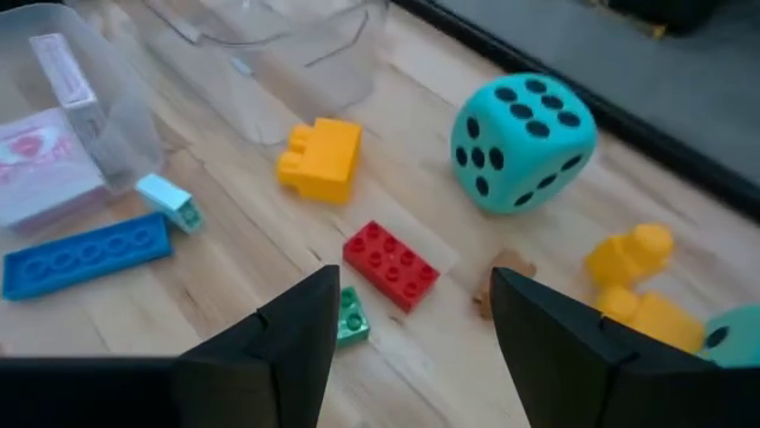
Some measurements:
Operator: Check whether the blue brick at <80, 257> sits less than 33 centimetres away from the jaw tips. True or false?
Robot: True.
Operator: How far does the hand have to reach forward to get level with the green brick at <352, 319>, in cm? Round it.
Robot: 11 centimetres.
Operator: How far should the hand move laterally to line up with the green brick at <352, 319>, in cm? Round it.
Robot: 3 centimetres left.
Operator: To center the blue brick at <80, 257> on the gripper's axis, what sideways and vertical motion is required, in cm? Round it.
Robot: 21 centimetres left, 6 centimetres down.
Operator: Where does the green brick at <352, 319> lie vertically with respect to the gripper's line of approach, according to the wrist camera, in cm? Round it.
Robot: 9 centimetres down.
